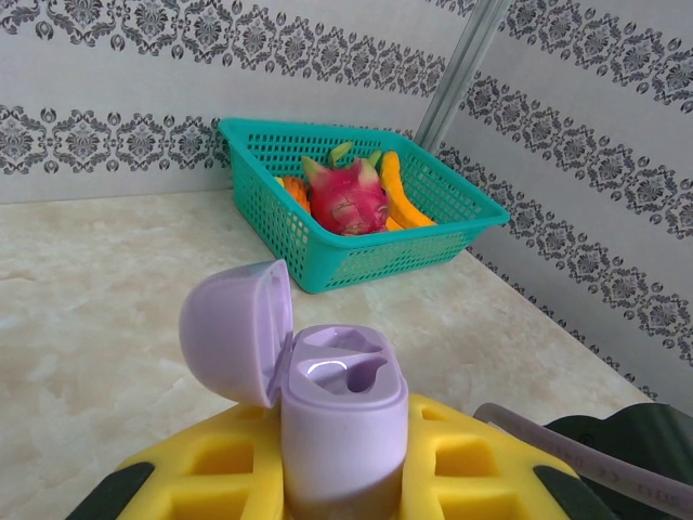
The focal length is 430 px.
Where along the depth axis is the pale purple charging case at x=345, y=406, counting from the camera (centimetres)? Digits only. 6.0
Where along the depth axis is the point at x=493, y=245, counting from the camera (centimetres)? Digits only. 76.5
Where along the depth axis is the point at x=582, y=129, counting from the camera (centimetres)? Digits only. 63.0
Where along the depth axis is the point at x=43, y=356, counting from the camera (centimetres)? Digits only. 32.3
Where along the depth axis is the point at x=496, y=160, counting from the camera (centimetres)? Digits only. 73.5
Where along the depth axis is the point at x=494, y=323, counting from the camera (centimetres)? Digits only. 56.9
